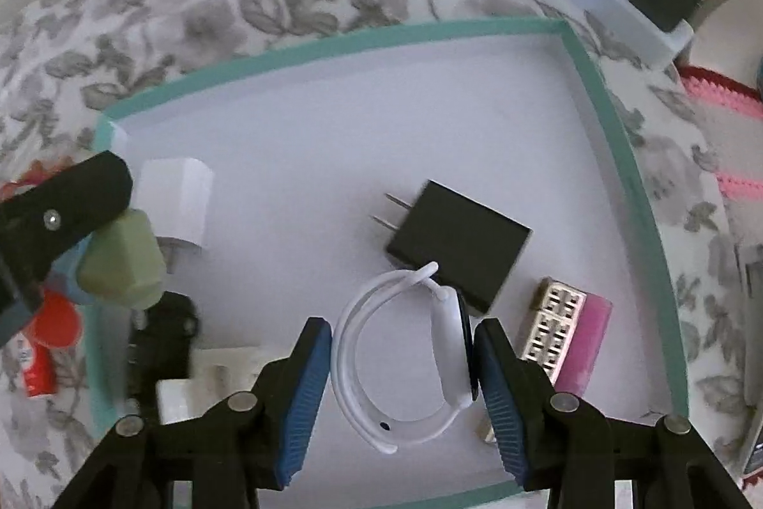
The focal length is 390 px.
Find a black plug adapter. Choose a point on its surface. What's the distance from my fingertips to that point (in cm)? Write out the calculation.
Where the fingertips would meet: at (401, 333), depth: about 12.9 cm
Black plug adapter: at (474, 245), depth: about 16.0 cm
Ahead = object depth - fingertip depth = 16.0 - 12.9 = 3.1 cm
Right of the fingertips: about 3.0 cm
Down from the fingertips: about -2.8 cm
Straight-line distance = sqrt(ahead^2 + right^2 + down^2) = sqrt(3.1^2 + 3.0^2 + (-2.8)^2) = 5.1 cm
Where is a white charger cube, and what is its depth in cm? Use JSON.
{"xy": [173, 187], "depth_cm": 17.2}
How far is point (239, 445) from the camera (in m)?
0.07
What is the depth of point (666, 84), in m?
0.22
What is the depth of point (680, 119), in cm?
21.4
